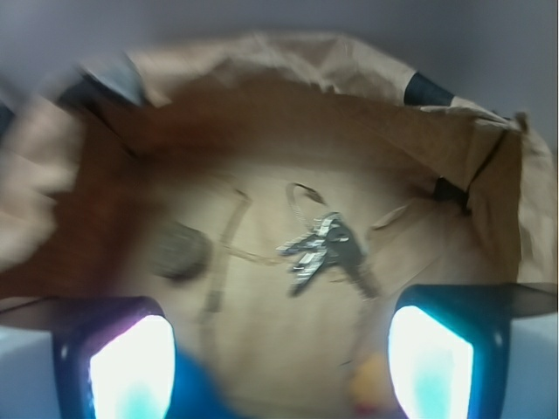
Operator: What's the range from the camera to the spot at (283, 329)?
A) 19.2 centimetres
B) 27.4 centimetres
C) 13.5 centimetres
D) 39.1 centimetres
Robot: A)
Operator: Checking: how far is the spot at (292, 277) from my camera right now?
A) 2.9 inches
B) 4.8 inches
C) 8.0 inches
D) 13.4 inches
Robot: C)
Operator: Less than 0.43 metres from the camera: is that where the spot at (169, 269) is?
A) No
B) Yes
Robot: B)
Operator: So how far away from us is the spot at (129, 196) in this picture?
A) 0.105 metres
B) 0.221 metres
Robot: B)
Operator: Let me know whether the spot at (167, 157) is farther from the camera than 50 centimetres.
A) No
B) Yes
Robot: A)
